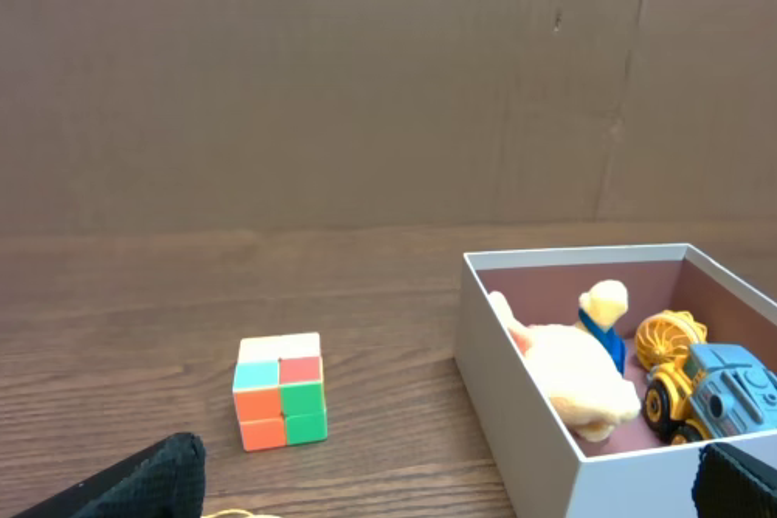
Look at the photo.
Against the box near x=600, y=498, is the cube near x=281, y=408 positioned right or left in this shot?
left
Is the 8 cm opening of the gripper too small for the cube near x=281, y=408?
no
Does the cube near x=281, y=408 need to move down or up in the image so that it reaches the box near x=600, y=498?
down
